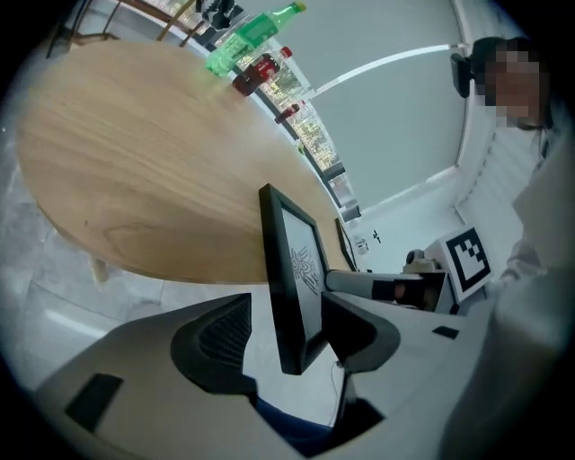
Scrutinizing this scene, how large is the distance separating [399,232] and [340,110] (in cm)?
240.5

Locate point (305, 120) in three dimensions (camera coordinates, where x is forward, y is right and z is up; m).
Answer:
(1.064, 0.176, 1.003)

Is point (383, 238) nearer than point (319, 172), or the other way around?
point (319, 172)

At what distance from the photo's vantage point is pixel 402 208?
1.79 metres

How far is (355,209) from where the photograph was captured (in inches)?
75.44

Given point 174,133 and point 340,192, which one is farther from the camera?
point 340,192

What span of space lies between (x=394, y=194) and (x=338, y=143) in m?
1.44

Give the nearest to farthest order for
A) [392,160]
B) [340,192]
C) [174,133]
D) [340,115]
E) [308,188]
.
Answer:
[174,133] < [308,188] < [340,115] < [392,160] < [340,192]

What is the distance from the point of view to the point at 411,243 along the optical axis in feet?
6.88

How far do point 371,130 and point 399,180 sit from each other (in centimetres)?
100.0

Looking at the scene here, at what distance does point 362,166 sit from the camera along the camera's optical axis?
1373mm

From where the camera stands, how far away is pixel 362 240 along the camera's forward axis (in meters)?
2.31

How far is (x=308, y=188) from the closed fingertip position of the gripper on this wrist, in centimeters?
30.8

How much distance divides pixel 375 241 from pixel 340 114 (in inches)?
85.65

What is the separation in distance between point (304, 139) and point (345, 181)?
2.711 feet

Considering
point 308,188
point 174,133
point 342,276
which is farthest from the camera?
point 308,188

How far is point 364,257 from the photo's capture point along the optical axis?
2.53 m

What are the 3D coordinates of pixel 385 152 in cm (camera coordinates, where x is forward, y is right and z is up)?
(121.4, 111.5, 86.1)

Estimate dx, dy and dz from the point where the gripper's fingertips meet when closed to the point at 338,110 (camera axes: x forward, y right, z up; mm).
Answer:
(778, 422, 1041)

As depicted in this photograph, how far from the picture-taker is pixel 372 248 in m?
2.40

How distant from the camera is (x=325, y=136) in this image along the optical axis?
1176mm

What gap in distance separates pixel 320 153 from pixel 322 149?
0.05 meters

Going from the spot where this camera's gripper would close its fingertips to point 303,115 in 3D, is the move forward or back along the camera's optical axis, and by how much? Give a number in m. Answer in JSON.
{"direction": "forward", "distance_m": 0.910}

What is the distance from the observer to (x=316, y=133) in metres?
1.17

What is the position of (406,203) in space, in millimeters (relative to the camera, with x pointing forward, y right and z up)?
(1712, 1878, 393)

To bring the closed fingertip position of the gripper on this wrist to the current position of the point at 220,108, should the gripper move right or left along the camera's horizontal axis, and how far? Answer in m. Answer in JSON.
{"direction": "left", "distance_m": 0.100}

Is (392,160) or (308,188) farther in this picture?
(392,160)
